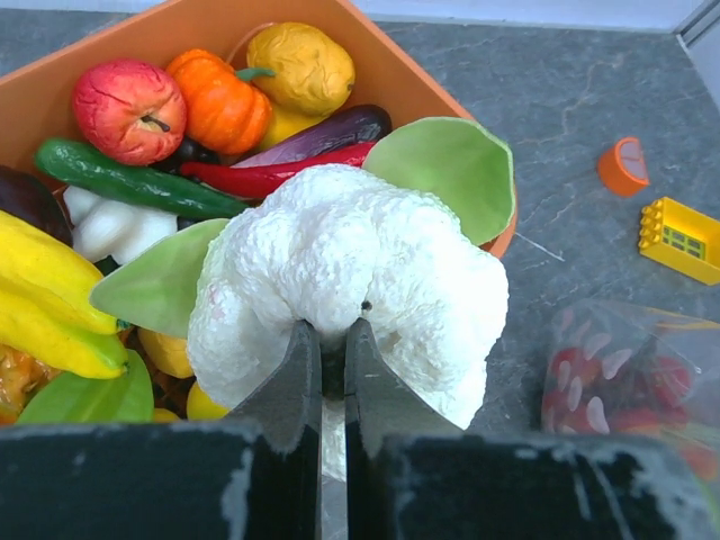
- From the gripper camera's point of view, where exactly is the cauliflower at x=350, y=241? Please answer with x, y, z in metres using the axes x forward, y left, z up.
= [0.142, -0.002, 0.009]
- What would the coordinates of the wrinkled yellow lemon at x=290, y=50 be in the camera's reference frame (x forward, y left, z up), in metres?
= [0.349, 0.038, 0.159]
